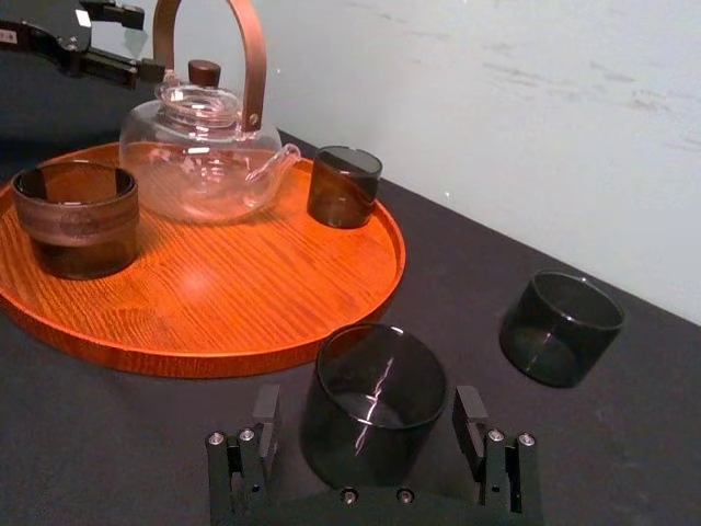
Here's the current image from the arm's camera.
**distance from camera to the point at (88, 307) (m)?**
0.272 metres

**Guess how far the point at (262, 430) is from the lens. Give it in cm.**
15.5 centimetres

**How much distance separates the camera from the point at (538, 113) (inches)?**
17.4 inches

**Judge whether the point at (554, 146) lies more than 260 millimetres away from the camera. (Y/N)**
Y

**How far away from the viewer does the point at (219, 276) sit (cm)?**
32.5 centimetres

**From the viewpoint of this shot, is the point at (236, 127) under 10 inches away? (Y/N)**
N

